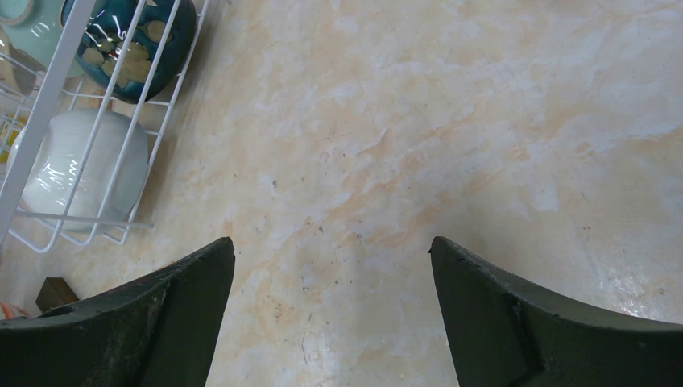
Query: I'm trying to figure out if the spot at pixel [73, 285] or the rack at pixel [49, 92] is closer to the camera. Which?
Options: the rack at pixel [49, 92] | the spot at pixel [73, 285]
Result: the rack at pixel [49, 92]
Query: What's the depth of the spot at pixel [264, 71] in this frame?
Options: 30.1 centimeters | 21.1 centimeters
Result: 30.1 centimeters
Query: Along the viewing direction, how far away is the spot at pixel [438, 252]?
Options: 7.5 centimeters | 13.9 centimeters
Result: 13.9 centimeters
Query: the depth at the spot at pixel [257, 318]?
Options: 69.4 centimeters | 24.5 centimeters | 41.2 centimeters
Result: 24.5 centimeters
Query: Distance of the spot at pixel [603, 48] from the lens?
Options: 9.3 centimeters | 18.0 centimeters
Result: 18.0 centimeters
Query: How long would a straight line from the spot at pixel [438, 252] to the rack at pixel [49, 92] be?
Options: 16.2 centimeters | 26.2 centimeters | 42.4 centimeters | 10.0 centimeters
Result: 26.2 centimeters
